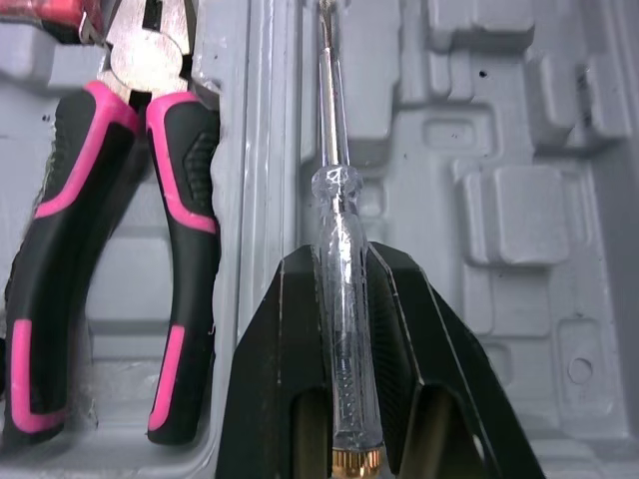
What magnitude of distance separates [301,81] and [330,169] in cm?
3.1

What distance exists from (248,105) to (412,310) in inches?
3.06

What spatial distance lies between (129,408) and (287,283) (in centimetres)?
7.3

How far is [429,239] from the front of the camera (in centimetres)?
12.4

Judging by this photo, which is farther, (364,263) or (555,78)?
(555,78)

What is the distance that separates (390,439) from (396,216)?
2.89 inches

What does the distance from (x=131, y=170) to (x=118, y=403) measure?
0.232 feet

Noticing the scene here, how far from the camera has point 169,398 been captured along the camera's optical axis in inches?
3.87

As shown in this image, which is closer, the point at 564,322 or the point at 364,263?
the point at 364,263

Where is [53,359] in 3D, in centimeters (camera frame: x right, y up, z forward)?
(-7.0, -3.1, 10.1)

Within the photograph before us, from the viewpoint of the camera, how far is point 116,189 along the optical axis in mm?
121

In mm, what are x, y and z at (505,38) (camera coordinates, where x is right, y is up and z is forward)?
(61, 66, 128)

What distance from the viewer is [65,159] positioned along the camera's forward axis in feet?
0.353

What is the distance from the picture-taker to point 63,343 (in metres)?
0.104

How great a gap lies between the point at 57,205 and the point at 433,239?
109 millimetres

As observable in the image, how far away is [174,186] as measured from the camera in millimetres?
107

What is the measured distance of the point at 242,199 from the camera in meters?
0.108

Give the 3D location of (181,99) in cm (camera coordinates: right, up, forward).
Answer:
(-4.0, 4.0, 11.2)

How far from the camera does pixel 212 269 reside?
0.344ft

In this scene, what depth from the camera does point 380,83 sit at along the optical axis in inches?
4.72
